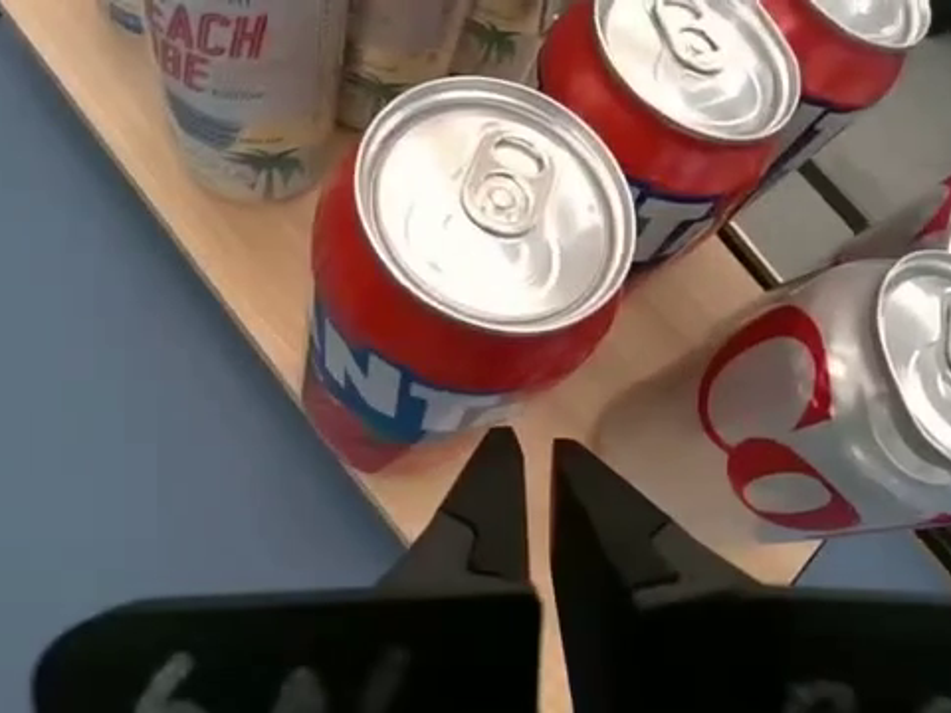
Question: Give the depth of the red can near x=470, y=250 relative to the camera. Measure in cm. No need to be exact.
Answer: 11 centimetres from the camera.

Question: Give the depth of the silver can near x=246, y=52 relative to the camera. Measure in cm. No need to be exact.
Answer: 17 centimetres from the camera.

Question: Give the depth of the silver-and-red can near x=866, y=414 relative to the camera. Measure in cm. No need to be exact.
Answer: 13 centimetres from the camera.

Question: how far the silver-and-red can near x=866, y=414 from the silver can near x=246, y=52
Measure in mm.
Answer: Approximately 172 millimetres.

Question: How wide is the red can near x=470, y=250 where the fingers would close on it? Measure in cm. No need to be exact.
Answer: That'd be about 6 centimetres.

